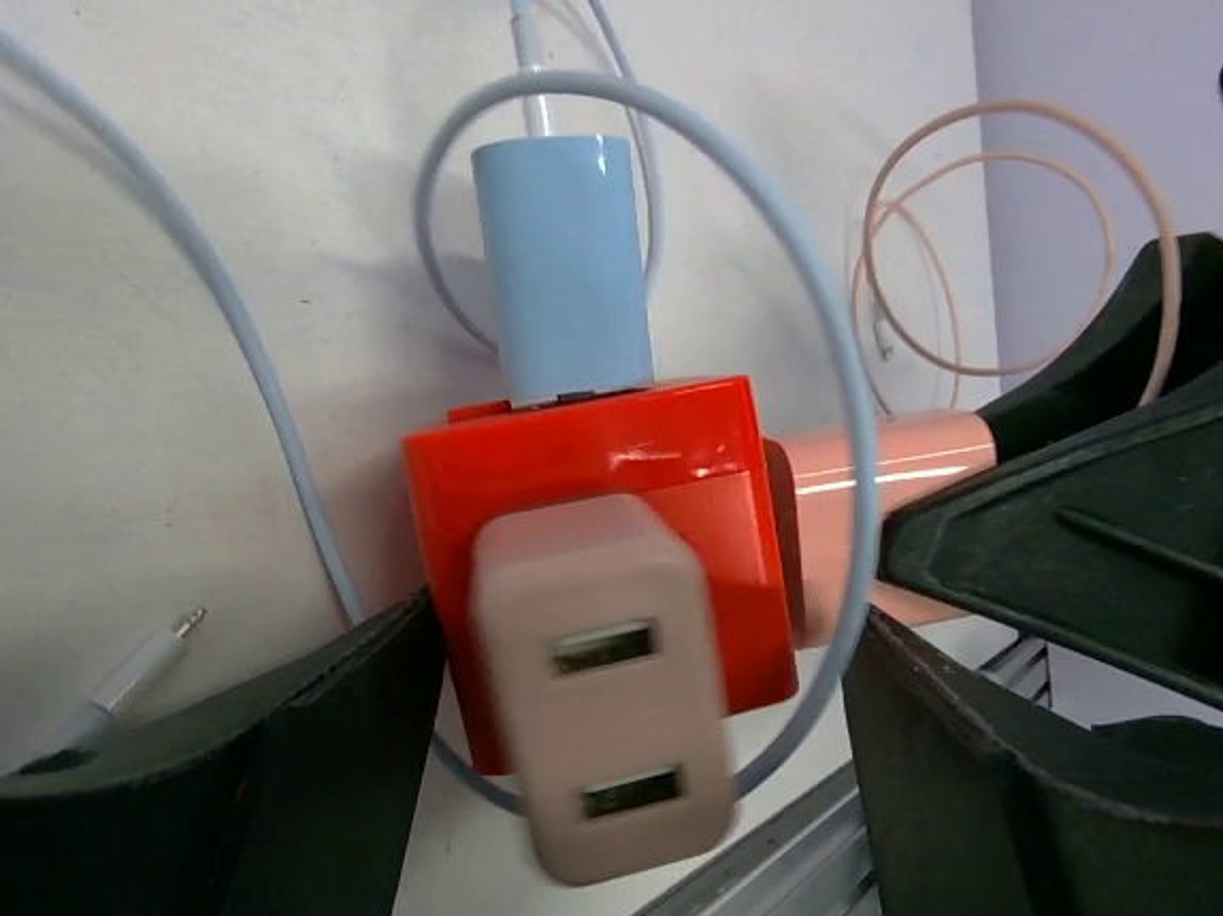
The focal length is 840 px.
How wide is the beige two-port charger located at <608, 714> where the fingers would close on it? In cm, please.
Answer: 2.7 cm
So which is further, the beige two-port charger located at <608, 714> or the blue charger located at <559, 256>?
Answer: The blue charger
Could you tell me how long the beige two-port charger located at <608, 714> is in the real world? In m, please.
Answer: 0.049 m
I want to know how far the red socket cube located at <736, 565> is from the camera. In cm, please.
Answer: 12.8 cm
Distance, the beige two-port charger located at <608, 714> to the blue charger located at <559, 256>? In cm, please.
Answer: 7.3 cm
